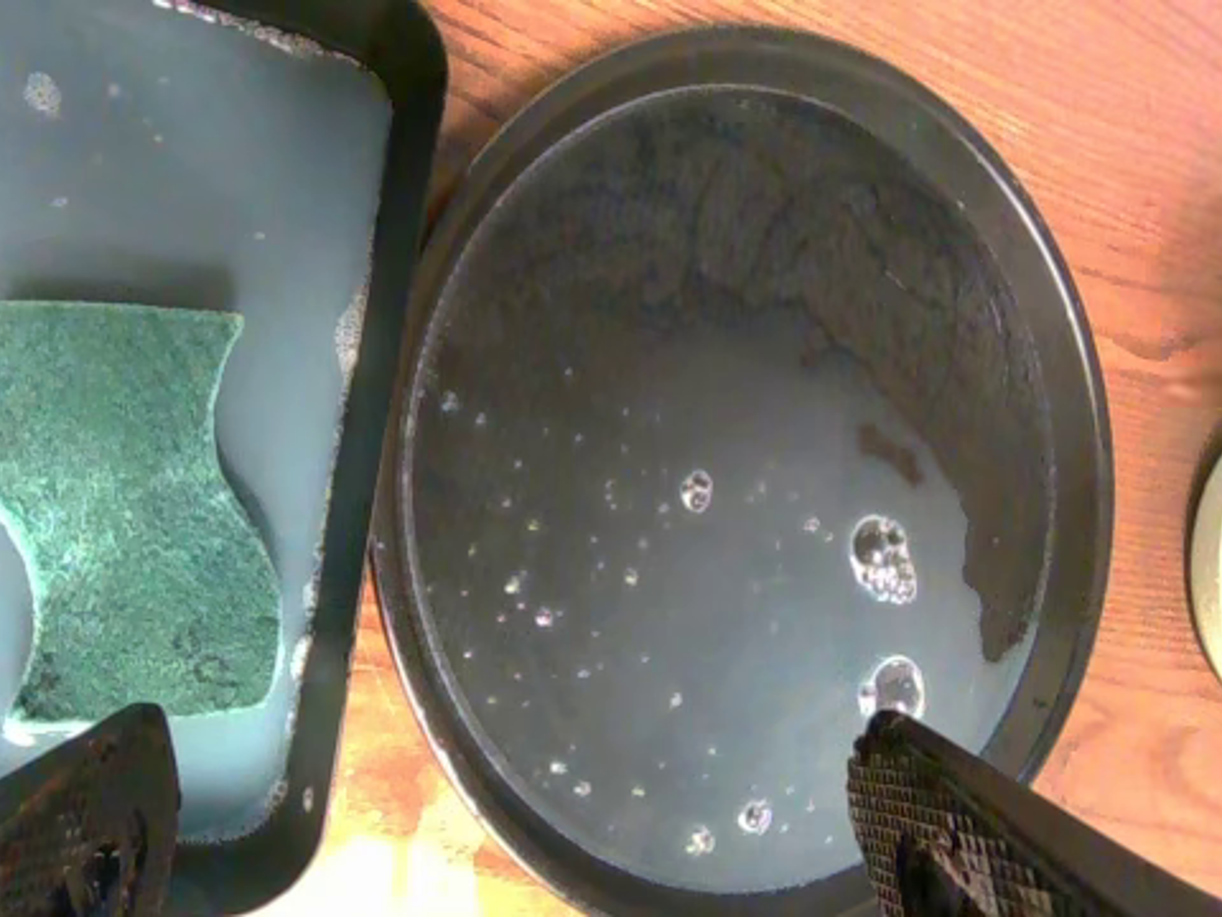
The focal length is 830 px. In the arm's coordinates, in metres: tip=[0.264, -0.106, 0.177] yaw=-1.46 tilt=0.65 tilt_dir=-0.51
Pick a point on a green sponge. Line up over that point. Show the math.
Green sponge: pixel (82, 411)
Where the gripper would land: (275, 593)
Offset right in the image ≈ -0.056 m
Offset up in the image ≈ 0.055 m
Image right, in the arm's axes = (cos(yaw), sin(yaw)) = (cos(-1.46), sin(-1.46)) = (0.111, -0.994)
Image up, in the arm's axes = (-sin(yaw), cos(yaw)) = (0.994, 0.111)
Move = offset right × image right + offset up × image up = -0.056 × (0.111, -0.994) + 0.055 × (0.994, 0.111) = (0.048, 0.062) m
New position = tip + move = (0.264, -0.106) + (0.048, 0.062) = (0.312, -0.044) m
Length of the move = √(0.048² + 0.062²) = 0.078 m
Lined up before moving (within 0.02 m)? 0.078 ≥ 0.02, so no
